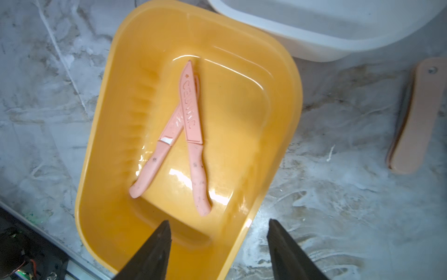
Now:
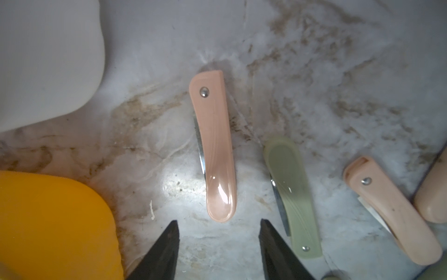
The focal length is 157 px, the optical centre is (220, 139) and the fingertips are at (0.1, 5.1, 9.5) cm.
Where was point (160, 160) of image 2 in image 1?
[358, 114]
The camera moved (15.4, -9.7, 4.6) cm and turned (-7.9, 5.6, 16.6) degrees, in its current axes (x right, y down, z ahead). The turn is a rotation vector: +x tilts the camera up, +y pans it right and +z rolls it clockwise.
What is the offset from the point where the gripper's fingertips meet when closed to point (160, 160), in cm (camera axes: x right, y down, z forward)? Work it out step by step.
Same point in image 1: (358, 114)
Lens distortion: small
Without the rotation = (358, 114) rotated by (7.9, -5.6, -16.6) degrees = (324, 58)
Shift in x = 324 - 160 = 164 px
Pixels from centre = 324 - 220 = 104 px
Depth = (focal length * move right - pixels from centre * move ahead) / shift = (157 * 15.4 - 104 * 4.6) / 164 = (2417.8 - 478.4) / 164 = 1939.4 / 164 = 11.8 cm
Right of the camera = (x - centre x) * depth / focal length = (160 - 220) * 11.8 / 157 = -4.5 cm
Down from the camera = (y - centre y) * depth / focal length = (160 - 139) * 11.8 / 157 = 1.6 cm
Offset = (right, down, depth) - fingertips = (-4.5, 1.6, 11.8) - (0.1, 5.1, 9.5) = (-4.6, -3.5, 2.3) cm
Between the fingers? no
